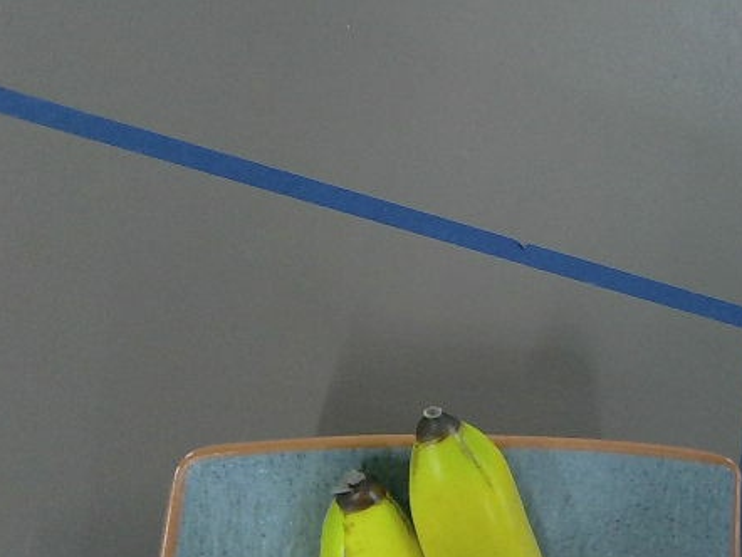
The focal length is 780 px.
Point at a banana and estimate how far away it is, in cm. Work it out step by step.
Position in the image: (472, 525)
Edge pixels: (423, 549), (523, 515)
Span in pixels = √((523 − 423)² + (549 − 515)²) = 106 px
Physical span ≈ 3.6 cm
Distance from the camera = focal length × physical span ÷ span in pixels = 780 × 3.6 ÷ 106 = 26.5 cm
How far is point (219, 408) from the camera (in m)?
0.321
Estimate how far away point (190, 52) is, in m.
0.331
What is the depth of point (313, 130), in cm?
34.0
